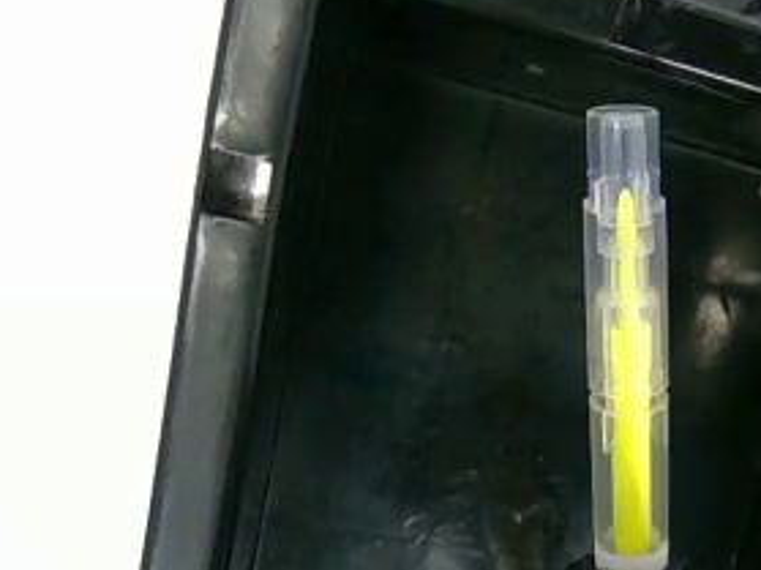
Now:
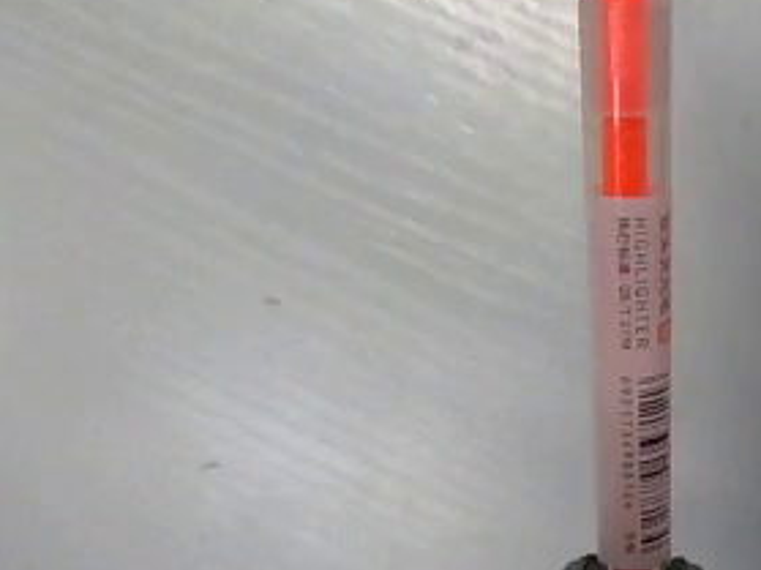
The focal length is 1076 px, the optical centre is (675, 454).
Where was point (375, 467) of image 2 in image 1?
out of view
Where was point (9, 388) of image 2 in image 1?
out of view
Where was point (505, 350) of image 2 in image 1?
out of view
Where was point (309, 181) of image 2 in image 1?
out of view
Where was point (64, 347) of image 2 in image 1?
out of view
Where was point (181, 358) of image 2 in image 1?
out of view
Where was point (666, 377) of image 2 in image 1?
out of view
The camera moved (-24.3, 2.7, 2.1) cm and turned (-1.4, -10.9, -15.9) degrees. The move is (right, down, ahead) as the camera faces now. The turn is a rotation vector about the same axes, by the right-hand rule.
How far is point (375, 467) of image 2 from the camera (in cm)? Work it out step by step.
Match in image 1: out of view, so can't triangulate
Depth by eye ≈ 20.6 cm
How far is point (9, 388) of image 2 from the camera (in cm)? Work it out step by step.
Match in image 1: out of view, so can't triangulate
Depth by eye ≈ 20.0 cm
